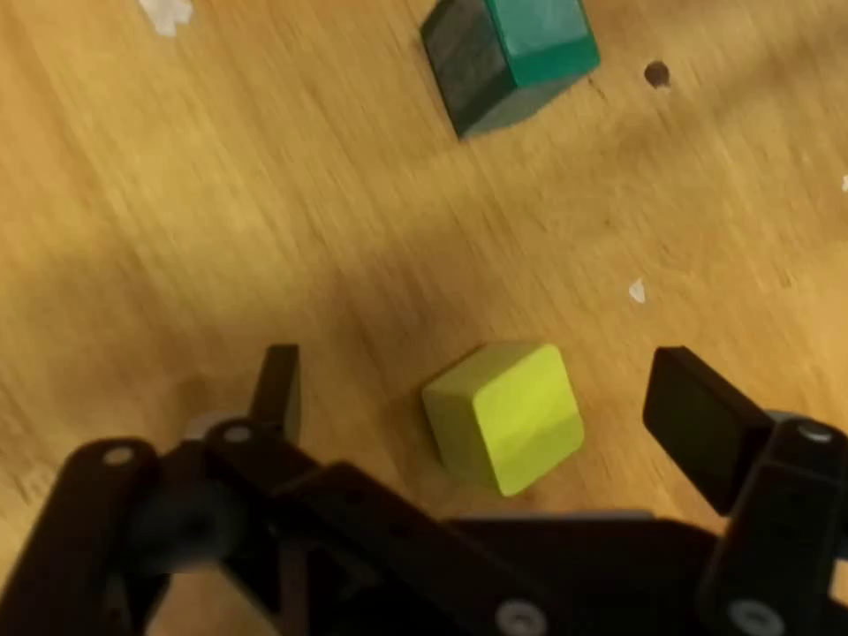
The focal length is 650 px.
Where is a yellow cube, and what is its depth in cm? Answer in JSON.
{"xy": [499, 403], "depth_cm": 16.4}
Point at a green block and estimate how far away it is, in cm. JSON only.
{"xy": [511, 47], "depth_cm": 16.7}
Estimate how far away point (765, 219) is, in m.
0.233
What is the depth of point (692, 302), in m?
0.224
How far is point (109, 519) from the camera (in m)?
0.091
